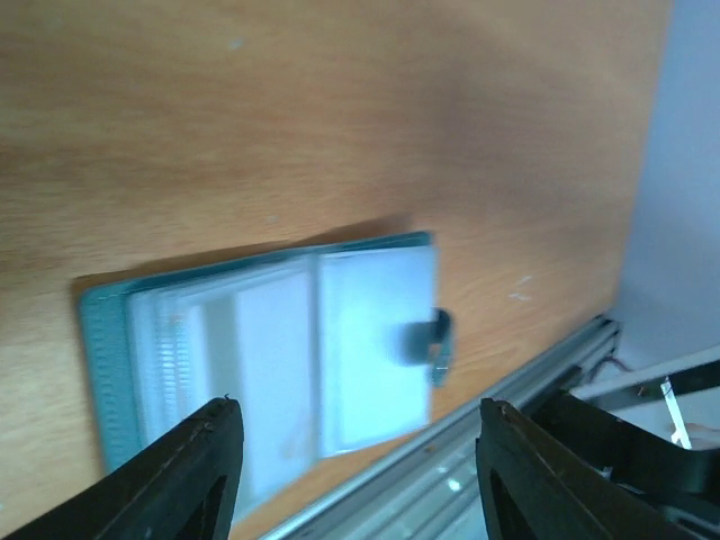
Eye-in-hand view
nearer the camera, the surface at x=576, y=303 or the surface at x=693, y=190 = The surface at x=576, y=303.
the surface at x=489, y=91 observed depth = 27.2 cm.
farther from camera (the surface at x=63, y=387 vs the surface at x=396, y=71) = The surface at x=396, y=71.
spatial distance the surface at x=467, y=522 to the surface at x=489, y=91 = 33.3 cm.
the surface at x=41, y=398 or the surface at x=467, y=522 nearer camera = The surface at x=41, y=398.
